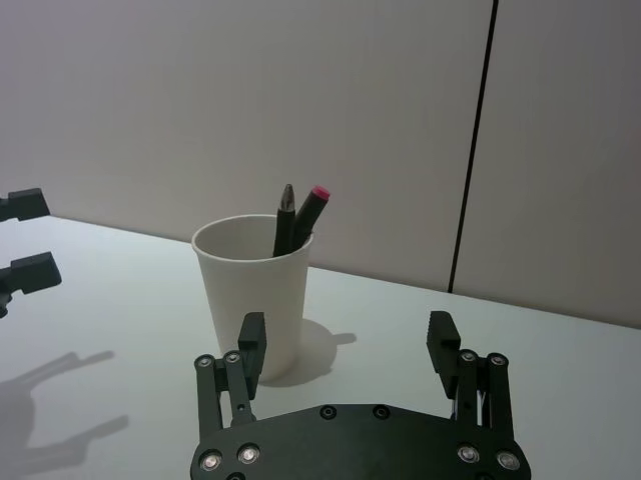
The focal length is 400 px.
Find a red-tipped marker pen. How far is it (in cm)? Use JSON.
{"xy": [316, 199], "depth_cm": 28.4}
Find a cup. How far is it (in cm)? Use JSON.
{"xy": [245, 280], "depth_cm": 25.6}
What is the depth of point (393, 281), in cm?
46.5
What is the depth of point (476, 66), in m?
0.348
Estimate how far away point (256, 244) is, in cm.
32.8
